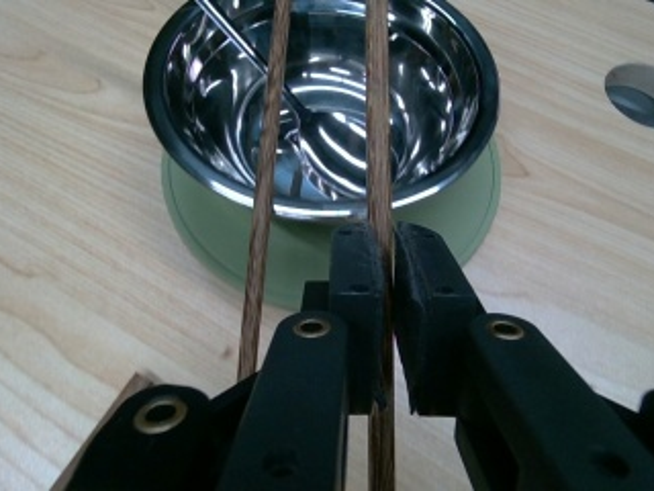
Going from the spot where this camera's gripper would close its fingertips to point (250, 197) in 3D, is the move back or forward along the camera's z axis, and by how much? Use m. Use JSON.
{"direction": "forward", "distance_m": 0.035}

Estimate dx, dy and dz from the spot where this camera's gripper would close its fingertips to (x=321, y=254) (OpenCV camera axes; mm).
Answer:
(-16, -2, 78)

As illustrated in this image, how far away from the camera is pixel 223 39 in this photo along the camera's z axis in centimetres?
19.6

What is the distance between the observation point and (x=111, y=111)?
22.9 centimetres

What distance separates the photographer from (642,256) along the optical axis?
0.645ft

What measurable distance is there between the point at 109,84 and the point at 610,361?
27.2 cm

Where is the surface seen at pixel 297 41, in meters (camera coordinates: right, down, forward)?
(-0.014, -0.098, 0.214)

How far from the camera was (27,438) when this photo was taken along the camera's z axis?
0.530ft

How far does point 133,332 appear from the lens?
7.04 inches

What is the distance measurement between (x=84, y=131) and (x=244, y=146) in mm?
88

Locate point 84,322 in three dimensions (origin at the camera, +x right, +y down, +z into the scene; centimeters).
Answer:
(-9.6, 3.1, 18.1)

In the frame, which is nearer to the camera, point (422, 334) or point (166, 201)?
point (422, 334)

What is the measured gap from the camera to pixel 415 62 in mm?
204

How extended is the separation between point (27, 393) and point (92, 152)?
0.111 meters

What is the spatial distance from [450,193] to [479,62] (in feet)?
0.188

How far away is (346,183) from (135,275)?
97 mm

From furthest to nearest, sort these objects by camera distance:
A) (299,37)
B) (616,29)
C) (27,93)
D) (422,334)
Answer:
(616,29), (27,93), (299,37), (422,334)

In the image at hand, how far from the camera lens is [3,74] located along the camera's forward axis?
0.239 meters

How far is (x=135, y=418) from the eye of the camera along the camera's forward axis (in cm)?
5.9

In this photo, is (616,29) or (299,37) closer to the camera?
(299,37)

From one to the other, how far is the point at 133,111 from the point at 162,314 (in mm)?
112

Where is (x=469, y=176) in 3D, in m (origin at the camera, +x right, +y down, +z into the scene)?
(0.068, -0.033, 0.209)

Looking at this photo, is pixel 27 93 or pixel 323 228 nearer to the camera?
pixel 323 228

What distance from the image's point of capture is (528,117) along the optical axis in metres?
0.233

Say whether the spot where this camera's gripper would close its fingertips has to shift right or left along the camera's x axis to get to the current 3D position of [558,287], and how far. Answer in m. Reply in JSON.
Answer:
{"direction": "right", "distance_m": 0.087}

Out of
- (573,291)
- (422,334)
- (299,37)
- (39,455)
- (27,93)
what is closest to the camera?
(422,334)

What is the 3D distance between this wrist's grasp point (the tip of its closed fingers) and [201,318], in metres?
0.098
